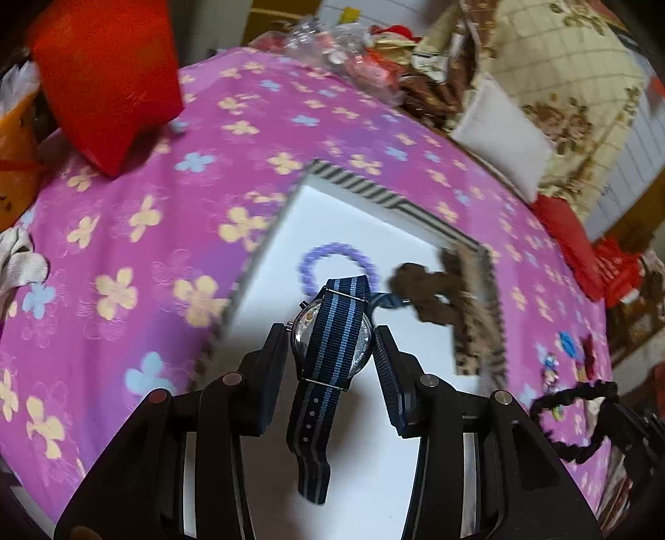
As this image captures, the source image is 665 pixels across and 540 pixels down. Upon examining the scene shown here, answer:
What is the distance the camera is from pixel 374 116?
0.451 m

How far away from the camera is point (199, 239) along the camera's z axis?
186mm

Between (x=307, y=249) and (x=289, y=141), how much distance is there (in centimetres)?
17.6

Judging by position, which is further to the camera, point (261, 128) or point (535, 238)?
point (535, 238)

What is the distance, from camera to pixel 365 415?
0.157m

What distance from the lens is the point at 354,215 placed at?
0.254 m

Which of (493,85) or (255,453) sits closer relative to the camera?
(255,453)

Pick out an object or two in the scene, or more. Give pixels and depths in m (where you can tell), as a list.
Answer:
- watch [333, 337]: 0.108 m
- purple bead bracelet [310, 260]
- white tray [366, 216]: 0.259 m
- pink flowered cloth [125, 249]: 0.155 m
- brown bow hair clip [428, 295]: 0.211 m
- red bag [108, 79]

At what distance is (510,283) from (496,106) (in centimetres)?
77.6

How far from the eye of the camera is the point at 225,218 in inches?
8.07

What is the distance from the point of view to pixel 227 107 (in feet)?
0.983

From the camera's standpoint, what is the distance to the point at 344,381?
100 millimetres

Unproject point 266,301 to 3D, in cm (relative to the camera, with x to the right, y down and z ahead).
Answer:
(-4.4, 2.1, 17.8)

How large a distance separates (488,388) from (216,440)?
0.235m

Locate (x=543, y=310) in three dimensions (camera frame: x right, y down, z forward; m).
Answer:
(0.367, 0.067, 0.319)

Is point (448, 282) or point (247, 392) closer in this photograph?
point (247, 392)

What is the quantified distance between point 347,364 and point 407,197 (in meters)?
0.271

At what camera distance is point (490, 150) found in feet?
2.165
